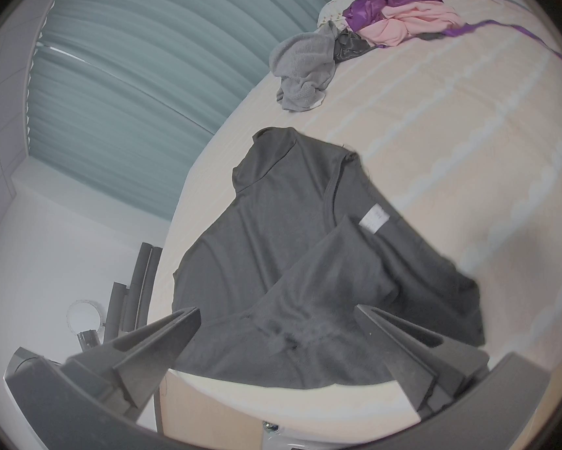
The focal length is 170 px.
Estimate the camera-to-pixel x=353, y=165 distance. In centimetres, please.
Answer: 18.2
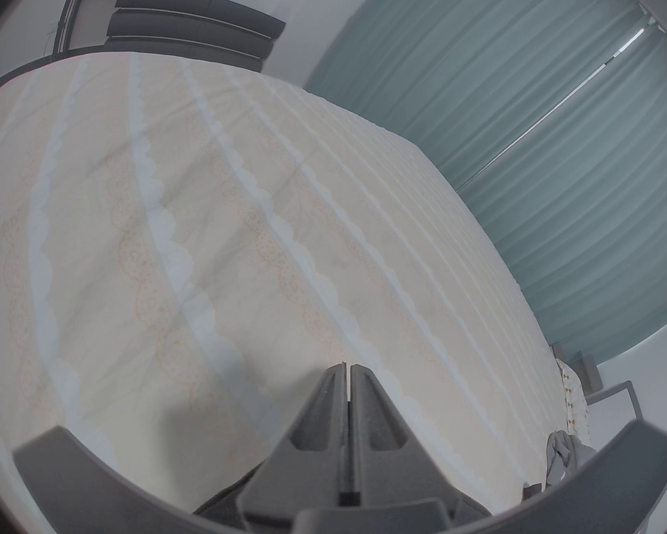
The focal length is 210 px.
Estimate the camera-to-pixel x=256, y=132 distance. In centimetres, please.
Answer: 20.4
